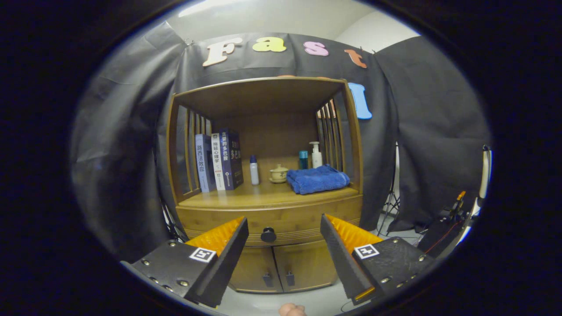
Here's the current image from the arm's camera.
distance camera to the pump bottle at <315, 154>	0.619 m.
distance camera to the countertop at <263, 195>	0.432 m.
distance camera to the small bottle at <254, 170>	0.586 m.
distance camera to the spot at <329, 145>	0.572 m.
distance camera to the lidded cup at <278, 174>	0.576 m.
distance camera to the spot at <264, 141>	0.683 m.
